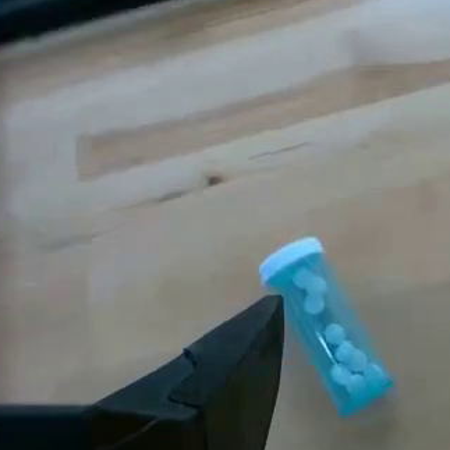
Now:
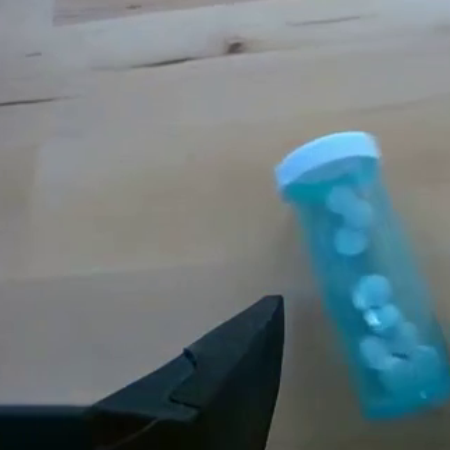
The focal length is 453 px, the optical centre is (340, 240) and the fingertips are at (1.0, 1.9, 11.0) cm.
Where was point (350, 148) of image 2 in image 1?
[305, 249]
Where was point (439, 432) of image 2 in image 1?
[390, 419]
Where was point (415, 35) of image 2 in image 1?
[338, 153]
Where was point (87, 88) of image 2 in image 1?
[114, 225]
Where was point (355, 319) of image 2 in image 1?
[326, 354]
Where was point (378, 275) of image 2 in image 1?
[334, 323]
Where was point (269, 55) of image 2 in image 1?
[239, 181]
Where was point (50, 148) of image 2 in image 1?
[97, 271]
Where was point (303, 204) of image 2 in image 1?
[279, 286]
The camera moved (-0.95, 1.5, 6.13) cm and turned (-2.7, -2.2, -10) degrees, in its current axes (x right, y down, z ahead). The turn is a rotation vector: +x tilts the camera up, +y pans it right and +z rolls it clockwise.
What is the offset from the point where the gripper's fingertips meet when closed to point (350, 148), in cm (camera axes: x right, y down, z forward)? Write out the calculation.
Same point in image 1: (305, 249)
Lens distortion: small
With the camera's turn undone = (305, 249) rotated by (2.7, 2.2, 10) degrees = (323, 223)
Disparity in y = 223 - 148 = 75 px
Pixels from centre = 223 - 240 = -17 px
Depth = (focal length * move down - pixels from centre * move ahead) / disparity = (453 * 1.5 - (-17) * 6.13) / 75 = (679.5 - (-104.21)) / 75 = 783.71 / 75 = 10.4 cm
Right of the camera = (x - centre x) * depth / focal length = (350 - 340) * 10.4 / 453 = 0.2 cm
Down from the camera = (y - centre y) * depth / focal length = (148 - 240) * 10.4 / 453 = -2.1 cm
From the fingertips = (right, down, depth) - fingertips = (0.2, -2.1, 10.4) - (1.0, 1.9, 11.0) = (-0.8, -4.0, -0.6) cm
Between the fingers? no
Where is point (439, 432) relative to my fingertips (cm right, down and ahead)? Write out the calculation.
Same point in image 1: (390, 419)
Lens distortion: small
With the camera's turn undone = (390, 419) rotated by (2.7, 2.2, 10) degrees = (377, 403)
Disparity in x = 377 - 439 = -62 px
Pixels from centre = 377 - 340 = 37 px
Depth = (focal length * move right - pixels from centre * move ahead) / disparity = (453 * (-0.95) - 37 * 6.13) / (-62) = (-430.35 - 226.81) / (-62) = -657.16 / (-62) = 10.6 cm
Right of the camera = (x - centre x) * depth / focal length = (439 - 340) * 10.6 / 453 = 2.3 cm
Down from the camera = (y - centre y) * depth / focal length = (432 - 240) * 10.6 / 453 = 4.5 cm
From the fingertips = (right, down, depth) - fingertips = (2.3, 4.5, 10.6) - (1.0, 1.9, 11.0) = (1.3, 2.6, -0.4) cm
Between the fingers? no
